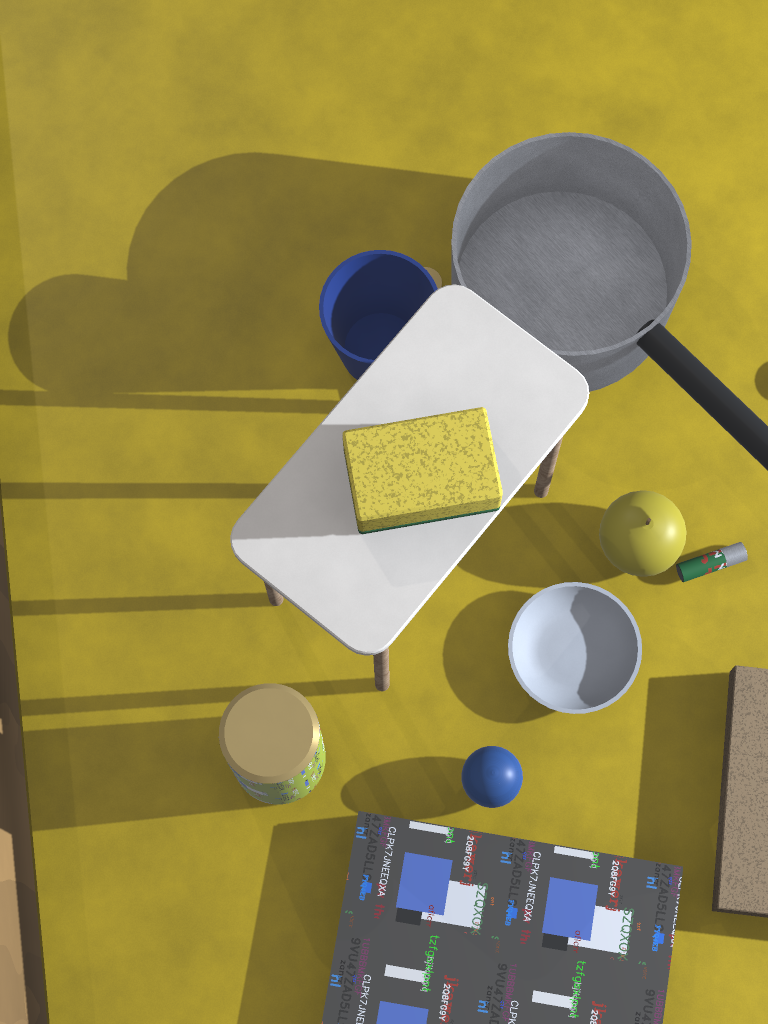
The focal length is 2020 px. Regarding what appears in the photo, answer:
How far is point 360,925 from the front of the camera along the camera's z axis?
138.1 centimetres

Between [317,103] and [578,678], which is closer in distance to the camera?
[578,678]

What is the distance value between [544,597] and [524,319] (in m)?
0.216

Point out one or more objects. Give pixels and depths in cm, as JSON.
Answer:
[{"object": "sponge", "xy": [422, 470], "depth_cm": 123.6}, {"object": "battery", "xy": [711, 562], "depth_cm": 145.6}]

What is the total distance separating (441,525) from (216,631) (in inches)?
10.36

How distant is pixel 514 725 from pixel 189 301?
1.316 feet

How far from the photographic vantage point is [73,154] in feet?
5.109

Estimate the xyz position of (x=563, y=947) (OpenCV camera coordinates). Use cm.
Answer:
(12.2, 29.6, 137.6)

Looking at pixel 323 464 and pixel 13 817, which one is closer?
pixel 323 464

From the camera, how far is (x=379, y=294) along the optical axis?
149.2cm

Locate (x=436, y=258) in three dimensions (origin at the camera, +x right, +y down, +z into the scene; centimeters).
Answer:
(4.0, -19.2, 153.3)

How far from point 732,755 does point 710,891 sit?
9.6cm

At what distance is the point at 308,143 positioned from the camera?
155.8cm

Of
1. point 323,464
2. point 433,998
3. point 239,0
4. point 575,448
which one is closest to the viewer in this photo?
point 323,464

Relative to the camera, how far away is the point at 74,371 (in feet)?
4.960

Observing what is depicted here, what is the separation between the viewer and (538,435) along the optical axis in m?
1.278

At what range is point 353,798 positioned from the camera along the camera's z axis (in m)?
1.428

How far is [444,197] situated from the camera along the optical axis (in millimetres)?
1546
